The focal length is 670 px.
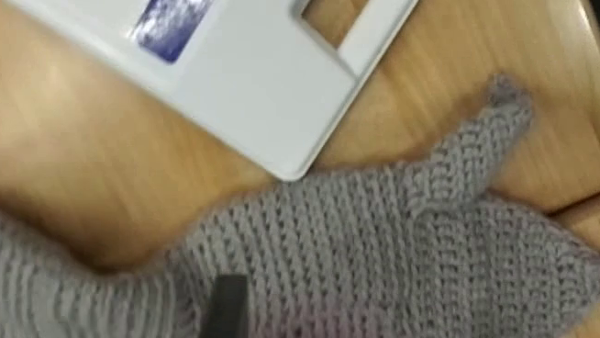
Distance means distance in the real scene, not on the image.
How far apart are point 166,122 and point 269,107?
1.95 inches

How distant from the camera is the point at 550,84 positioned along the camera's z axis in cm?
31.6

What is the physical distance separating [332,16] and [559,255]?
155 mm

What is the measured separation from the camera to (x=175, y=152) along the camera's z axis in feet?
1.057

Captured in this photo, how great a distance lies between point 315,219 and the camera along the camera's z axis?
30.6cm

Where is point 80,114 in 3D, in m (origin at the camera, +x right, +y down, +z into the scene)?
(-0.103, -0.025, 0.321)

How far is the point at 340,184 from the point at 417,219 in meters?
0.040

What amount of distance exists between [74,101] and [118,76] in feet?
0.079

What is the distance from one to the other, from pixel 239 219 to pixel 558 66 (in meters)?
0.163

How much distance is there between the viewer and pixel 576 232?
1.055ft

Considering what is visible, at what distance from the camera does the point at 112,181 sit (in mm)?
324

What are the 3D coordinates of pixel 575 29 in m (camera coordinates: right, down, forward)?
(0.126, -0.063, 0.313)

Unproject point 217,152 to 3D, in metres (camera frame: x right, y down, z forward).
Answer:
(-0.039, -0.007, 0.322)

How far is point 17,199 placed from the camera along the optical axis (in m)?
0.325

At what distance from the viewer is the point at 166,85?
1.030 ft

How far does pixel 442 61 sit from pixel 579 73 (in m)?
0.064

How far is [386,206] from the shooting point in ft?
1.011

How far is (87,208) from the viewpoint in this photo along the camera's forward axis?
0.325m
